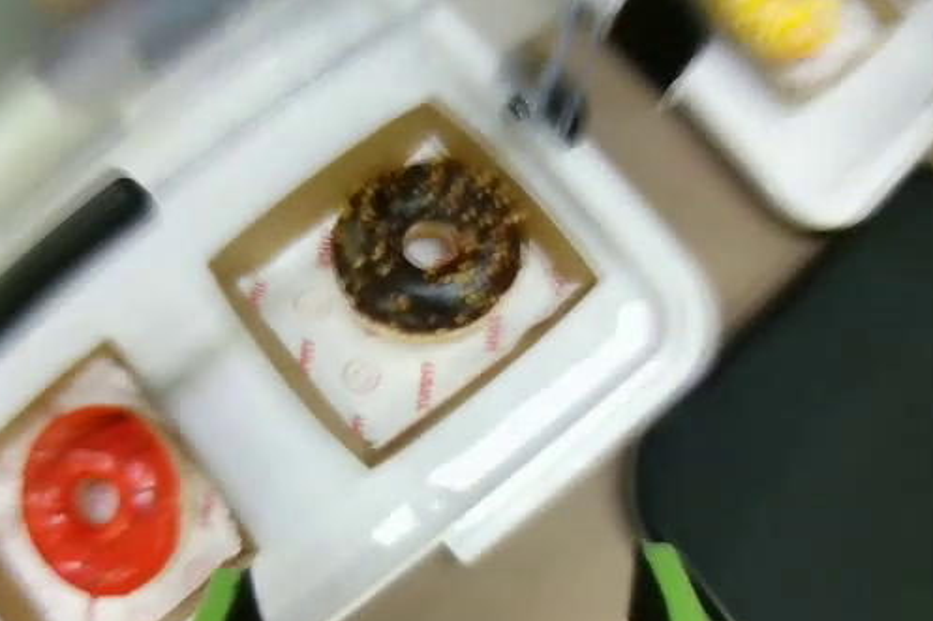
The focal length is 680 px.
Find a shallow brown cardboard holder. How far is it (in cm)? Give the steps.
Pixel: (393, 143)
Endpoints: (282, 374), (517, 182)
Size in pixels = √((517 - 282)² + (374 - 182)²) = 303 px
Actual size ≈ 14.9 cm
Distance = focal length · actual size / size in pixels = 680 · 14.9 / 303 = 33.4 cm
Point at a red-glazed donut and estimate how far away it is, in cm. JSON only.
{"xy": [100, 471], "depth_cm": 30.2}
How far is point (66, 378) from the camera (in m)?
0.323
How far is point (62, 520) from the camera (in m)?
0.298
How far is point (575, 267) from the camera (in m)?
0.325
